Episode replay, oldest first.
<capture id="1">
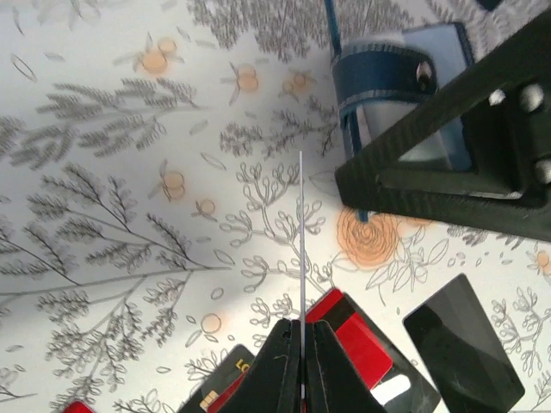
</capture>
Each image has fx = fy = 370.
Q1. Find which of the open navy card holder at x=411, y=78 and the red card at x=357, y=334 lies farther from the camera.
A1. The red card, by depth.

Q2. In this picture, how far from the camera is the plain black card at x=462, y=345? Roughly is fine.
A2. That's 0.21 m.

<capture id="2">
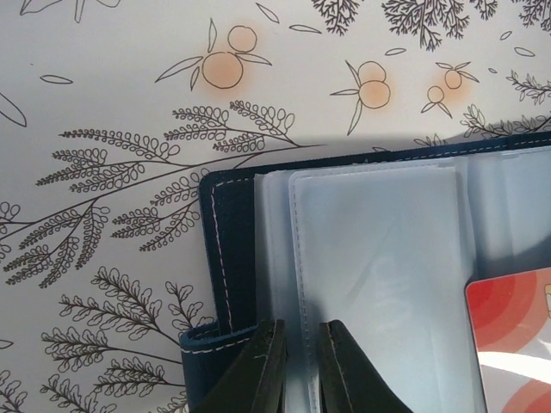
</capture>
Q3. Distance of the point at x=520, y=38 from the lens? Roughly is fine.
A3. Roughly 0.13 m.

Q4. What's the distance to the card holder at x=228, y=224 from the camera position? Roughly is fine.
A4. About 0.11 m from the camera.

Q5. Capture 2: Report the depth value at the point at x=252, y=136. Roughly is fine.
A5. It's about 0.11 m away.

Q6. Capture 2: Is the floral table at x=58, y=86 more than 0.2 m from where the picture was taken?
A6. No.

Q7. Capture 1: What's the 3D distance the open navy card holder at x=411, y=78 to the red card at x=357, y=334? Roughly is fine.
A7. About 0.13 m, straight-line.

